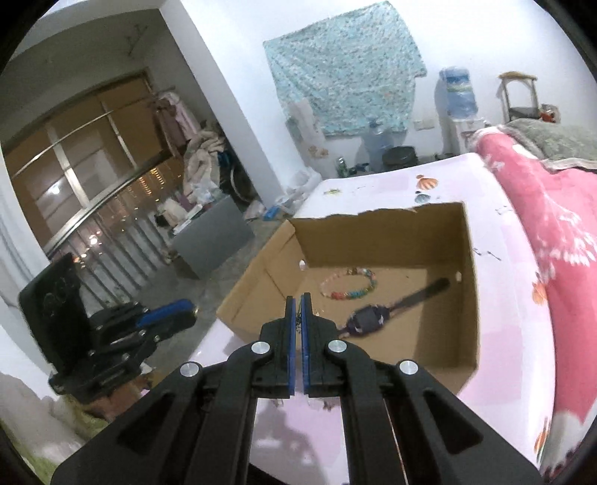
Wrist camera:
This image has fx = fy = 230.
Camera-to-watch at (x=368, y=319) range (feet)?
0.9 feet

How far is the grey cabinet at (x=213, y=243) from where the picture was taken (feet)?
5.2 feet

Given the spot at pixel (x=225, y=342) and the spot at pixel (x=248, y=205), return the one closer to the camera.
The spot at pixel (x=225, y=342)

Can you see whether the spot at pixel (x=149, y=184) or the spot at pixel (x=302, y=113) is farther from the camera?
The spot at pixel (x=149, y=184)

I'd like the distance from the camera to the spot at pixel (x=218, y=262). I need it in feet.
5.4 feet

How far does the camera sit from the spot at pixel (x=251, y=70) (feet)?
4.9 feet

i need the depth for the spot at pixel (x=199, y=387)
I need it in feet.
0.2 feet

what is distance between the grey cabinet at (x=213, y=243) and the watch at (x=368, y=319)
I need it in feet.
4.8 feet

